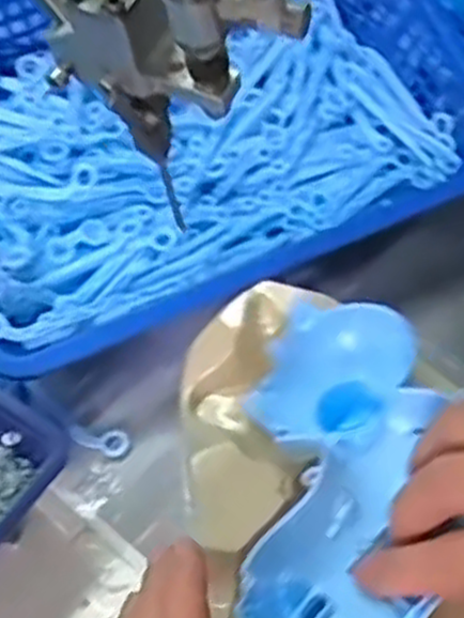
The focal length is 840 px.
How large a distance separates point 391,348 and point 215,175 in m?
0.16

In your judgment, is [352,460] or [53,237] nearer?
[352,460]

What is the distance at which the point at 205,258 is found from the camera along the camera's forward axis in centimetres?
42.1

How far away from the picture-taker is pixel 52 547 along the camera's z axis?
0.38 m

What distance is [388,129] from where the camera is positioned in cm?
47.1

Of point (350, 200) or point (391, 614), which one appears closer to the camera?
point (391, 614)

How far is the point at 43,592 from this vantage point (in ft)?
1.20

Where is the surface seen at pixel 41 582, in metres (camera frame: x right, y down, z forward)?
(-0.086, 0.122, 0.368)

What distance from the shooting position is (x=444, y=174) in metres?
0.46

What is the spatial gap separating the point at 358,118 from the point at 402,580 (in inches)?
11.02

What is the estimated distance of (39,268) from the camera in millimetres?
410

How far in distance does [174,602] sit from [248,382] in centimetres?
13.4

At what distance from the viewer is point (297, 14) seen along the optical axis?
0.21 meters

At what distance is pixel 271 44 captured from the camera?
504 mm

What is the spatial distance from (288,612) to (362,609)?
2.8 centimetres

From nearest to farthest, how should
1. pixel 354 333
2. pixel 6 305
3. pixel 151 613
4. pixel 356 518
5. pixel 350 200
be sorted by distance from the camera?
pixel 151 613
pixel 356 518
pixel 354 333
pixel 6 305
pixel 350 200

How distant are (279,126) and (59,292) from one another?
6.13 inches

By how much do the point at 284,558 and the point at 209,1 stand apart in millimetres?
191

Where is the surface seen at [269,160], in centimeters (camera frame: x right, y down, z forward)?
(2.1, -8.0, 46.8)

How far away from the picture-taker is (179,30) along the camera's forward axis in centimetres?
22.4

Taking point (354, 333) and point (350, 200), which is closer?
point (354, 333)

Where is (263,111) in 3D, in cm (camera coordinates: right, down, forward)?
(1.8, -10.8, 47.6)

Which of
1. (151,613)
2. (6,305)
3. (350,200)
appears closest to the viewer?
(151,613)
